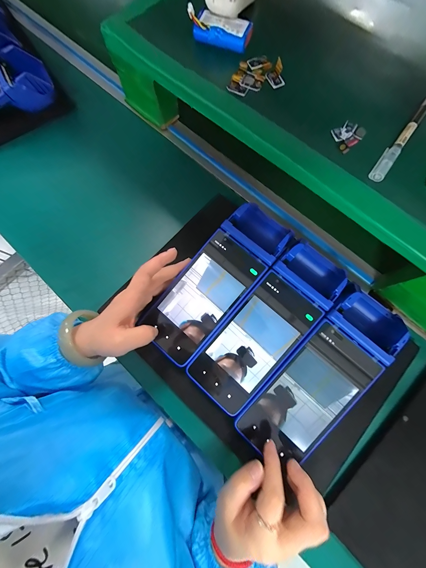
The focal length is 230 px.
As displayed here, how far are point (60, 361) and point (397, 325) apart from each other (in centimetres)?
39.4

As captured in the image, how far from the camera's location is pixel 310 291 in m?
0.26

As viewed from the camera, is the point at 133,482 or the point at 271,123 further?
the point at 271,123

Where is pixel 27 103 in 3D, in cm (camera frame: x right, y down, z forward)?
(-29.9, -29.0, 36.2)

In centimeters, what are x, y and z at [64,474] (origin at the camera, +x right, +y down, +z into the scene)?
(-12.3, 15.7, 18.6)

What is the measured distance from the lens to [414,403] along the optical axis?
0.895 ft

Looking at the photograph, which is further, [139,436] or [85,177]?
[85,177]

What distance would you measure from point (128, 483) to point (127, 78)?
51.0 centimetres

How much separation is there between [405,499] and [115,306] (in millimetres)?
387

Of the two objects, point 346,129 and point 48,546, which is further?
point 346,129

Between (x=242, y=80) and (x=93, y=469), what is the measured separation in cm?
43.4

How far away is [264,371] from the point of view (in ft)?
0.85

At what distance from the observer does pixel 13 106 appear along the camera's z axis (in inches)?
14.05

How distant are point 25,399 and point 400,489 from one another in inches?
16.27

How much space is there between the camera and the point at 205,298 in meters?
0.28

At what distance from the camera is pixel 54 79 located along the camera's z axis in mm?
367

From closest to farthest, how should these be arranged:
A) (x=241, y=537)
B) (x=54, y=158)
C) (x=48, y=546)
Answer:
1. (x=48, y=546)
2. (x=241, y=537)
3. (x=54, y=158)

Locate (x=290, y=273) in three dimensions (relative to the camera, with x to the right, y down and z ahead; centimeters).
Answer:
(9.2, -1.3, 26.7)

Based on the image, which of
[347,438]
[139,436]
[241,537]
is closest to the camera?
[241,537]

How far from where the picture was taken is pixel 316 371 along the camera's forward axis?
0.817ft

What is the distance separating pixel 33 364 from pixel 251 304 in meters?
0.25

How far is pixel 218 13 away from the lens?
0.25m

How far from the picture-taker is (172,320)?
28.0 cm
